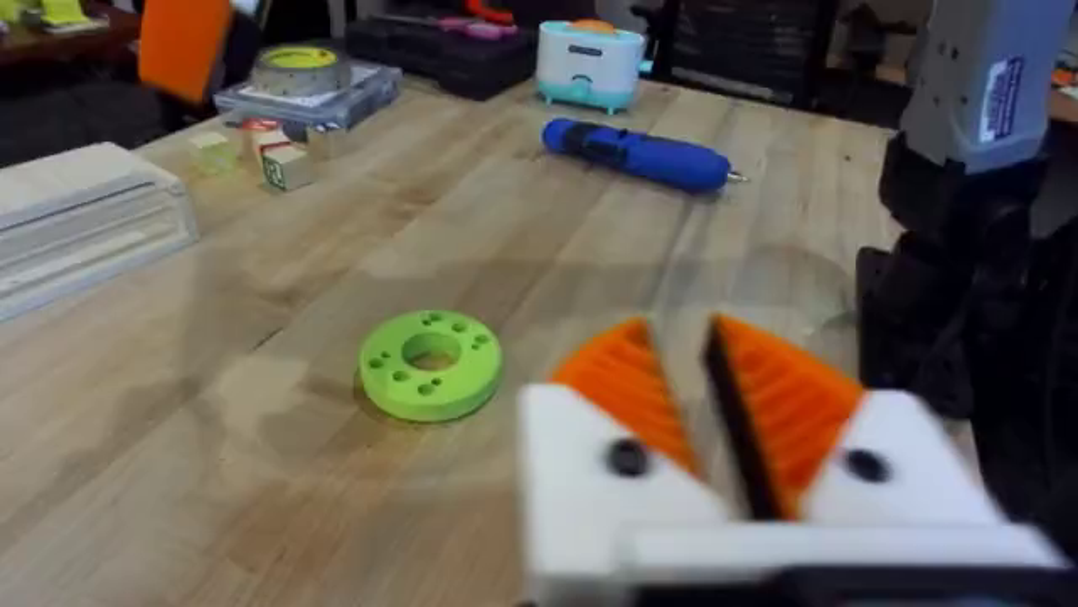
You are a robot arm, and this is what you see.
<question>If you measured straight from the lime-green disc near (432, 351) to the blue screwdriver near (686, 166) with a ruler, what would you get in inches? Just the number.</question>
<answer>13.9</answer>
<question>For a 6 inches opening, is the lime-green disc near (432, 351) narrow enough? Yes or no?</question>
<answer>Yes</answer>
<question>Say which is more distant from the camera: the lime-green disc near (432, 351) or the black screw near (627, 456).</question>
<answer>lime-green disc</answer>
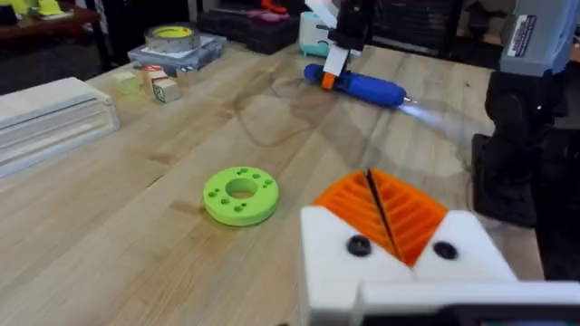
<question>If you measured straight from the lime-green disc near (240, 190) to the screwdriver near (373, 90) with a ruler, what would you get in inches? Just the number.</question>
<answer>13.9</answer>
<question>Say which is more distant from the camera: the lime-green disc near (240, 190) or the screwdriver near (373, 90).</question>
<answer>screwdriver</answer>
